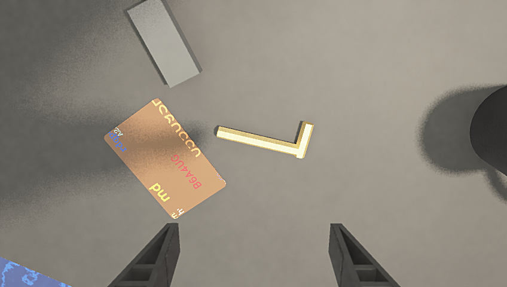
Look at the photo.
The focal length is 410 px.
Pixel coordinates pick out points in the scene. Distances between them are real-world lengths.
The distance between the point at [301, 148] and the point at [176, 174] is 9.9 centimeters.
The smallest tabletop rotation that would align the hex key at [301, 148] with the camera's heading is 77 deg.
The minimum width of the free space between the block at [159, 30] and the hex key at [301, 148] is 4.2 centimeters.
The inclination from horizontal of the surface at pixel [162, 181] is 0 deg.
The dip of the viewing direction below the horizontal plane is 71 deg.
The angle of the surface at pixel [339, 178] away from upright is 90 deg.
